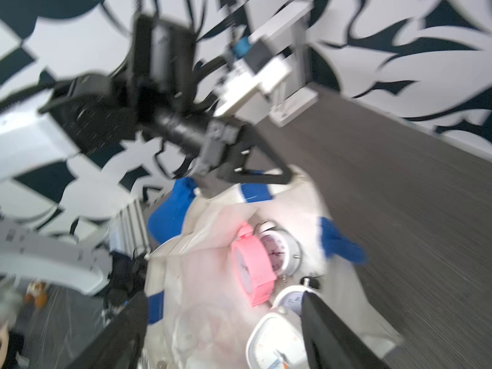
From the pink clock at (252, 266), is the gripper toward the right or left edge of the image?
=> left
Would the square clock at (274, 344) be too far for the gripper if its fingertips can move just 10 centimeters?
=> yes
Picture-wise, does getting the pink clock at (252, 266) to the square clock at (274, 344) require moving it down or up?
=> down
